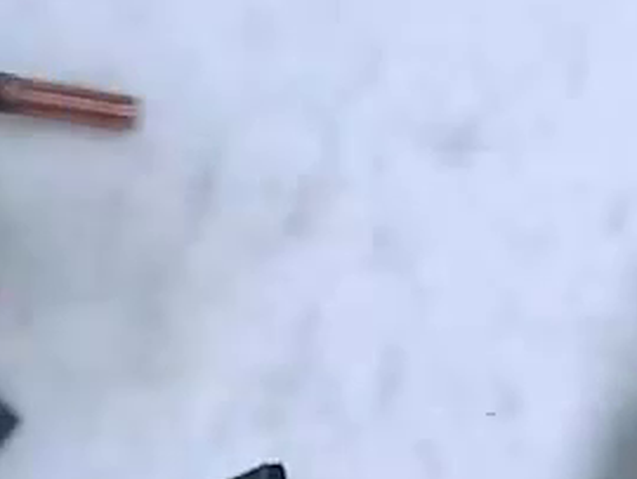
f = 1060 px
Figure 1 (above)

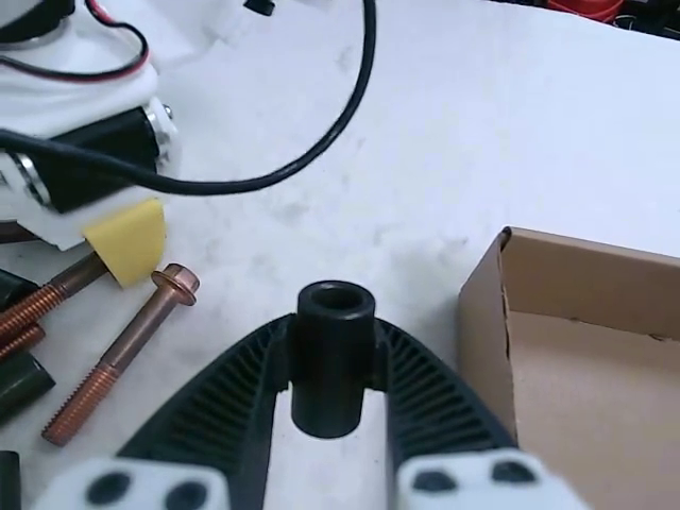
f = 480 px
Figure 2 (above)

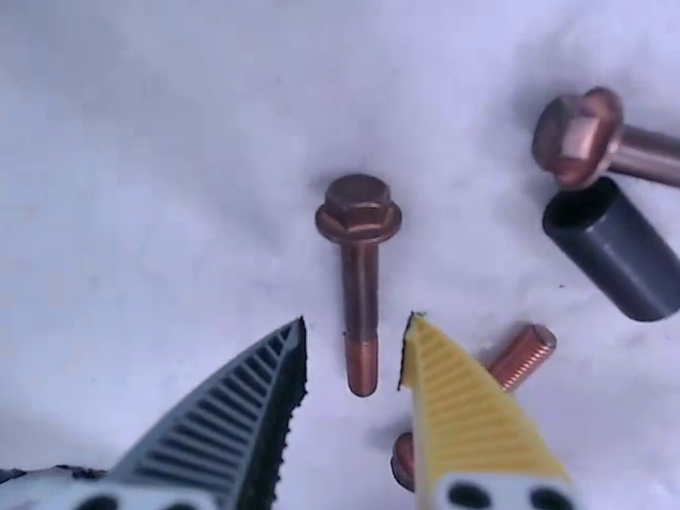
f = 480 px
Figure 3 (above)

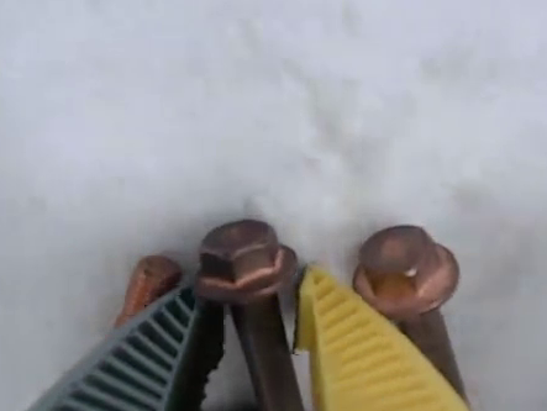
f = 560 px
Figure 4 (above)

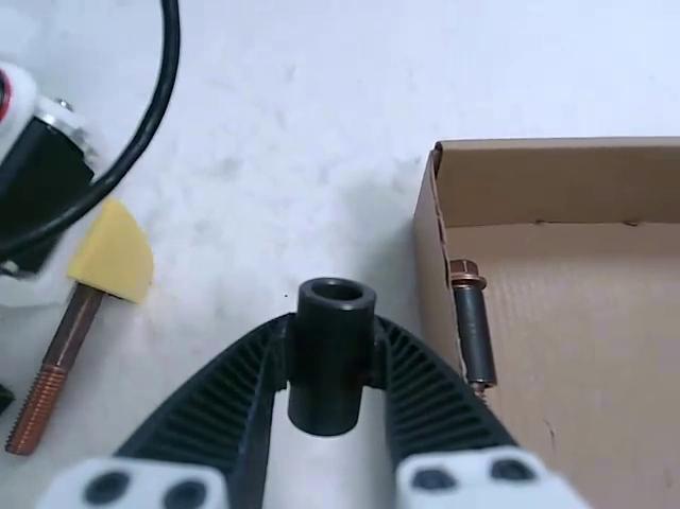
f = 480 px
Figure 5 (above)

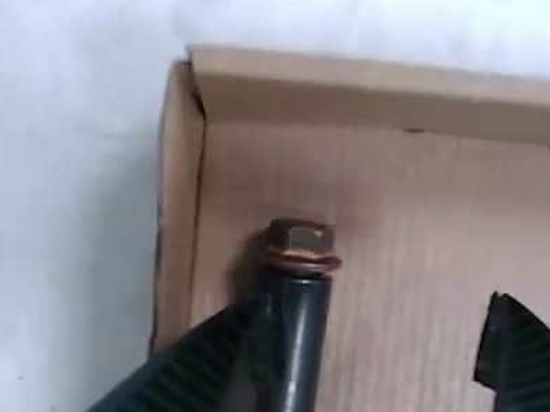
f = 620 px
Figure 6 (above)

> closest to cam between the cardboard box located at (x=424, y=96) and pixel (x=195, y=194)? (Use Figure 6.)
The cardboard box located at (x=424, y=96) is closest.
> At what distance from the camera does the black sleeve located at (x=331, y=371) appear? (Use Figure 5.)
Roughly 12 cm.
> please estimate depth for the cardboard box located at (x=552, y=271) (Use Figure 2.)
About 20 cm.
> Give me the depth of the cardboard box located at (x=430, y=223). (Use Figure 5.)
Its depth is about 17 cm.
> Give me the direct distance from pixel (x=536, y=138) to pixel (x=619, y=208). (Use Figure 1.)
They're about 3 cm apart.
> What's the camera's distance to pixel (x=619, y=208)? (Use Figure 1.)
Around 27 cm.
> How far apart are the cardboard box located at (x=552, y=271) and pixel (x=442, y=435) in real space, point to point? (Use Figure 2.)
About 13 cm apart.
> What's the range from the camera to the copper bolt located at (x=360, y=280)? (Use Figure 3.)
13 cm.
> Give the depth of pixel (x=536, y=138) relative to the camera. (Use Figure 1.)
That's 27 cm.
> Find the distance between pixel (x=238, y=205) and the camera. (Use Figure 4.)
Pixel (x=238, y=205) sits about 12 cm away.
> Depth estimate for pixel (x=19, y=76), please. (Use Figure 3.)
Maybe 12 cm.
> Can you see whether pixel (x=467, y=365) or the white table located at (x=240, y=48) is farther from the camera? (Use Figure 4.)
The more distant is pixel (x=467, y=365).
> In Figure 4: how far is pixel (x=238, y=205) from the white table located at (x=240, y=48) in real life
Around 3 cm.
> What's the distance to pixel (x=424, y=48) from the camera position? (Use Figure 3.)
Roughly 11 cm from the viewpoint.
